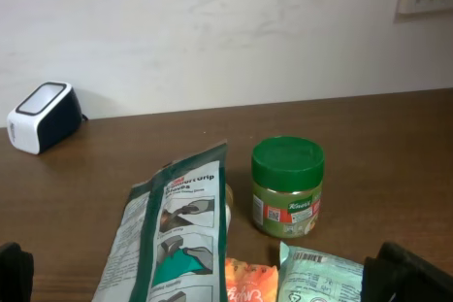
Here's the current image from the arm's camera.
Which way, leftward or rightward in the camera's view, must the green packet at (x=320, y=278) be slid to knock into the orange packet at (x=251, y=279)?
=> leftward
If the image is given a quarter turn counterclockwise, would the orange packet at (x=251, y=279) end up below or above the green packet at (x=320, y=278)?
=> below
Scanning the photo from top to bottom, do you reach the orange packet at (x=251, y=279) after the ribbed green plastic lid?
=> yes
